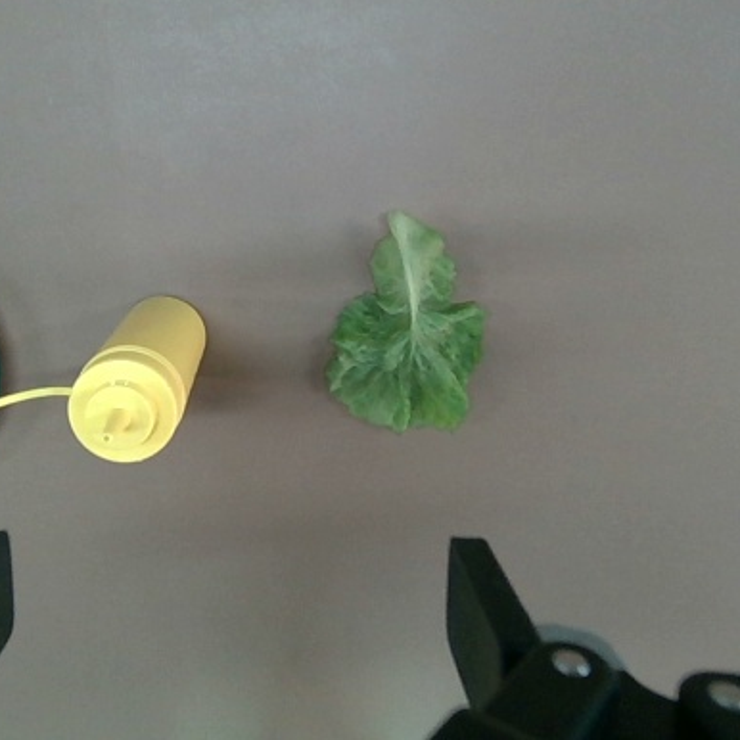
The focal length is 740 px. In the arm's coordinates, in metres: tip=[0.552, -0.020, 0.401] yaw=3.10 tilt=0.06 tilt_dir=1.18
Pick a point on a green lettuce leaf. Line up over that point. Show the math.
Green lettuce leaf: pixel (407, 346)
Spot straight below the gripper: (277, 270)
Error right in the picture ~ 0.096 m
Error up in the picture ~ -0.055 m
Picture right, in the arm's axes = (cos(yaw), sin(yaw)) = (cos(3.10), sin(3.10)) = (-0.999, 0.042)
Picture up, in the arm's axes = (-sin(yaw), cos(yaw)) = (-0.042, -0.999)
Move = error right * picture right + error up * picture up = 0.096 * (-0.999, 0.042) + (-0.055) * (-0.042, -0.999) = (-0.094, 0.059) m
Goal = tip + move = (0.552, -0.020) + (-0.094, 0.059) = (0.458, 0.039) m
Length of the move = sqrt((-0.094)**2 + 0.059**2) = 0.111 m
Lined up to begin with (within 0.02 m)? 0.111 >= 0.02, so no
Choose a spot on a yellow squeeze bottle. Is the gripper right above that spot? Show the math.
Yellow squeeze bottle: pixel (125, 395)
Spot straight below the gripper: (277, 270)
Error right in the picture ~ -0.079 m
Error up in the picture ~ -0.040 m
Picture right, in the arm's axes = (cos(yaw), sin(yaw)) = (cos(3.10), sin(3.10)) = (-0.999, 0.042)
Picture up, in the arm's axes = (-sin(yaw), cos(yaw)) = (-0.042, -0.999)
Move = error right * picture right + error up * picture up = -0.079 * (-0.999, 0.042) + (-0.040) * (-0.042, -0.999) = (0.081, 0.037) m
Goal = tip + move = (0.552, -0.020) + (0.081, 0.037) = (0.633, 0.017) m
Length of the move = sqrt(0.081**2 + 0.037**2) = 0.089 m
Lined up (within 0.02 m)? 0.089 >= 0.02, so no
